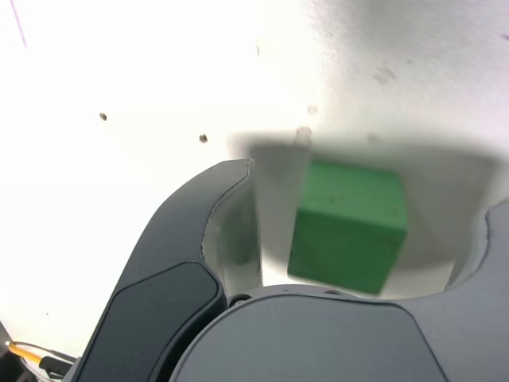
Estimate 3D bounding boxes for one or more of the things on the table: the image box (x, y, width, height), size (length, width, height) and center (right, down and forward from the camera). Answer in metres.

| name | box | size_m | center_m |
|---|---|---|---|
| green block | [288, 162, 119, 132] | [0.039, 0.034, 0.045] | [0.039, 0.012, 0.135] |

